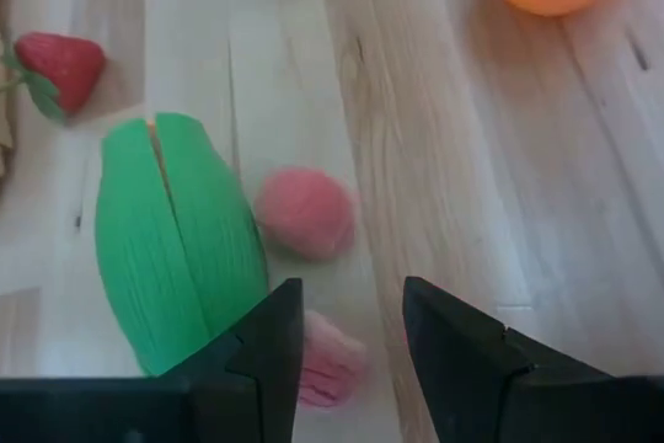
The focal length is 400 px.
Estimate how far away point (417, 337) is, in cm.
9.4
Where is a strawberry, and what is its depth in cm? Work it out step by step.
Location: (59, 62)
Edges: (34, 101), (60, 36)
Apparent size = √((60 − 34)² + (101 − 36)²) = 70 px
Real size ≈ 3.0 cm
Depth = focal length × real size ÷ apparent size = 400 × 3.0 ÷ 70 = 17.1 cm
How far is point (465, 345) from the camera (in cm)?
7.0
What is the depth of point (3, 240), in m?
0.181
